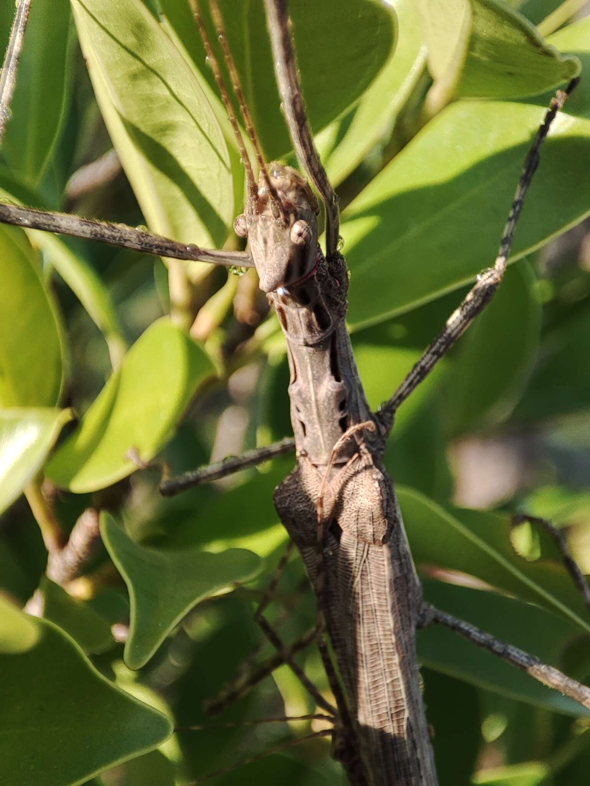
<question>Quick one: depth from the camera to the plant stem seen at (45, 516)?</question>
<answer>Approx. 97 mm</answer>
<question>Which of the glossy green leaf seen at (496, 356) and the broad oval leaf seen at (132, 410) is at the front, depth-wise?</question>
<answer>The broad oval leaf</answer>
